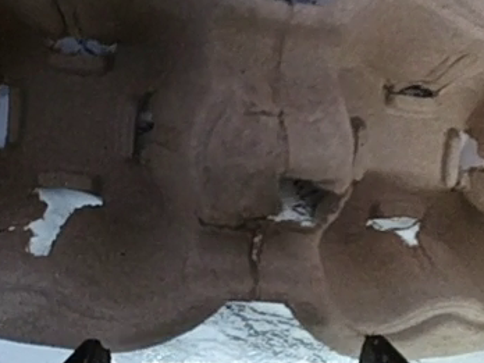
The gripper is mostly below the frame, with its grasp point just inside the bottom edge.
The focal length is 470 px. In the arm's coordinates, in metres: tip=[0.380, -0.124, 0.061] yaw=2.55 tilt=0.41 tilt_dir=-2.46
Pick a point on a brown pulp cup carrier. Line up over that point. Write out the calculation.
Brown pulp cup carrier: at (370, 102)
Going straight down, the gripper lands at: (214, 274)
Gap right in the image ≈ 0.051 m
Gap up in the image ≈ 0.055 m
Image right, in the arm's axes = (cos(yaw), sin(yaw)) = (cos(2.55), sin(2.55)) = (-0.830, 0.558)
Image up, in the arm's axes = (-sin(yaw), cos(yaw)) = (-0.558, -0.830)
Move = gap right × image right + gap up × image up = 0.051 × (-0.830, 0.558) + 0.055 × (-0.558, -0.830) = (-0.073, -0.017) m
Target = tip + move = (0.380, -0.124) + (-0.073, -0.017) = (0.307, -0.141) m
Length of the move = √((-0.073)² + (-0.017)²) = 0.075 m
Lined up before moving (within 0.02 m)? 0.075 ≥ 0.02, so no
